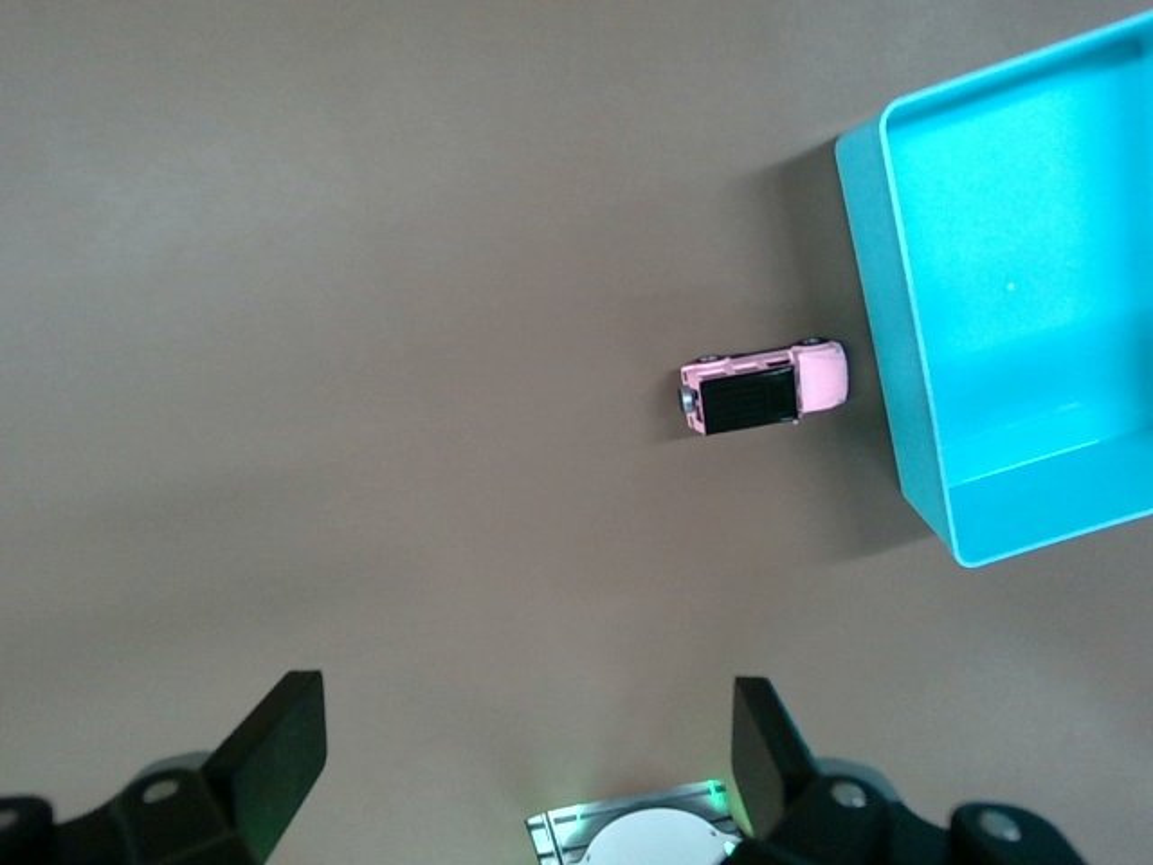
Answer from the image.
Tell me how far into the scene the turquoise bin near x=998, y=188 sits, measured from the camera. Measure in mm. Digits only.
520
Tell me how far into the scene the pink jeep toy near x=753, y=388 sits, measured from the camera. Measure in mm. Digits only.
520
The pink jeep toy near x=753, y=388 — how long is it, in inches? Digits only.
5.0
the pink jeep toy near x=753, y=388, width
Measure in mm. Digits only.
53
